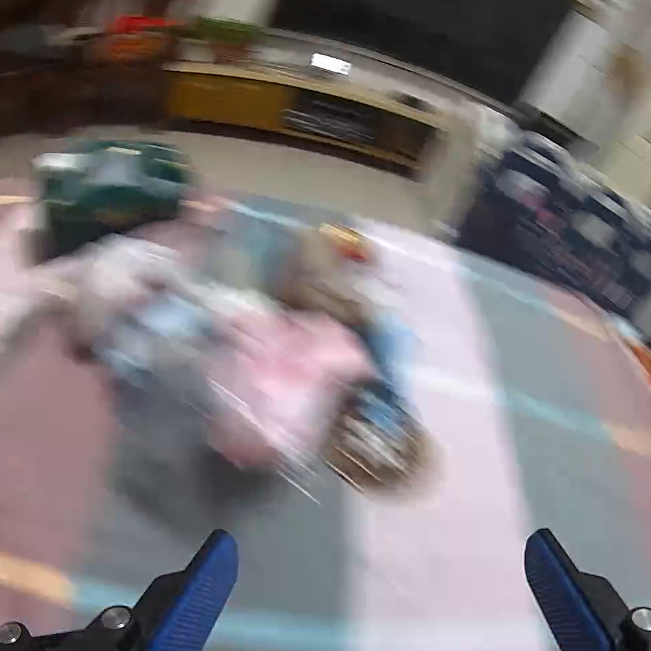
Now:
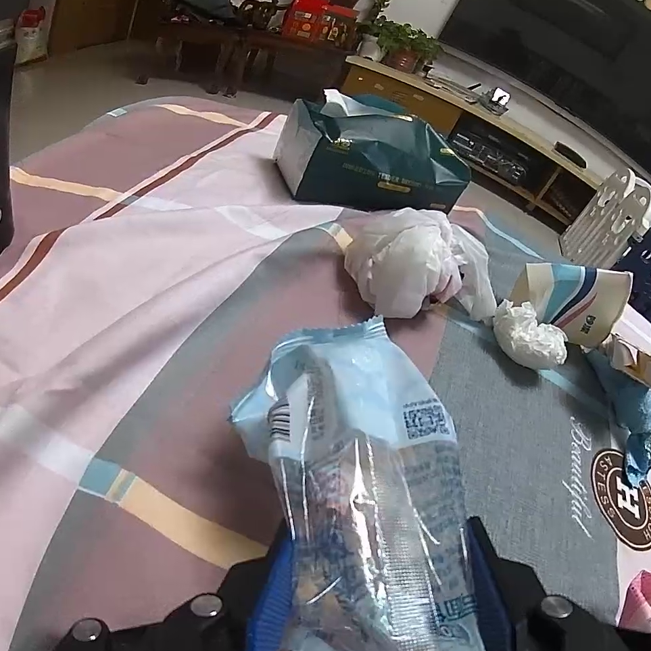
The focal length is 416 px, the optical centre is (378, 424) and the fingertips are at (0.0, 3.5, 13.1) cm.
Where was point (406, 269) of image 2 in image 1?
[97, 304]
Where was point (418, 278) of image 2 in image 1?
[104, 309]
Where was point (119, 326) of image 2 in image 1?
out of view
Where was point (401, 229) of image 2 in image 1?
[91, 268]
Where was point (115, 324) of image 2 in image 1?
out of view
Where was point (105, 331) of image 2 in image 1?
out of view
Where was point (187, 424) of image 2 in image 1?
out of view
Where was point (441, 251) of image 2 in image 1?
[118, 277]
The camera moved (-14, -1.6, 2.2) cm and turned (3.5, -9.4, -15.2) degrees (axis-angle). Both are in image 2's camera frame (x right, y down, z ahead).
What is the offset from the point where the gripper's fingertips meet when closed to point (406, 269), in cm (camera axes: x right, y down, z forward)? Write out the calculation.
Match in image 1: (97, 304)
Lens distortion: too large to triangulate
Depth by eye: about 22.9 cm
Right of the camera: about 1.6 cm
Down from the camera: about -9.0 cm
Offset = (right, down, depth) - fingertips = (1.6, -9.0, 22.9) - (0.0, 3.5, 13.1) = (1.6, -12.5, 9.8) cm
Between the fingers? no
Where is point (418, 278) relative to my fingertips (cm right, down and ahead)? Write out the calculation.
Match in image 1: (104, 309)
Lens distortion: too large to triangulate
Depth by eye: about 23.1 cm
Right of the camera: about 2.3 cm
Down from the camera: about -8.5 cm
Offset = (right, down, depth) - fingertips = (2.3, -8.5, 23.1) - (0.0, 3.5, 13.1) = (2.3, -12.0, 10.0) cm
Between the fingers? no
